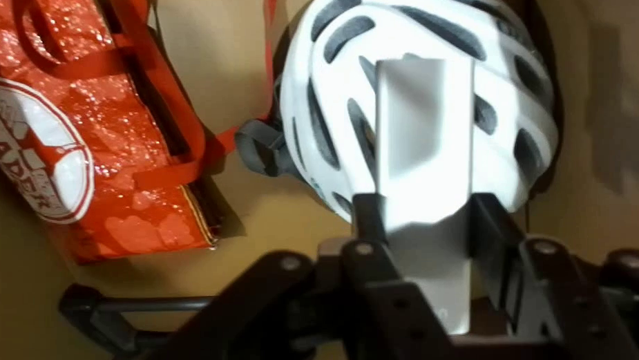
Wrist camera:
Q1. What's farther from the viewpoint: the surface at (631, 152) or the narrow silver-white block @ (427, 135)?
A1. That would be the surface at (631, 152).

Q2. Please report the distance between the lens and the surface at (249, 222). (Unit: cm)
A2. I'd say 52.8cm.

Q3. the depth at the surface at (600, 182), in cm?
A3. 33.3cm.

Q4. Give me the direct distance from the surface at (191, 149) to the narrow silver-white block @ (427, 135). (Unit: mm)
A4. I'd say 354mm.

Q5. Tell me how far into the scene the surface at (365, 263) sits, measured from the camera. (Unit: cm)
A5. The surface at (365, 263) sits about 12.0cm away.

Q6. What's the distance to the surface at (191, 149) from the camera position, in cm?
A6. I'd say 47.2cm.

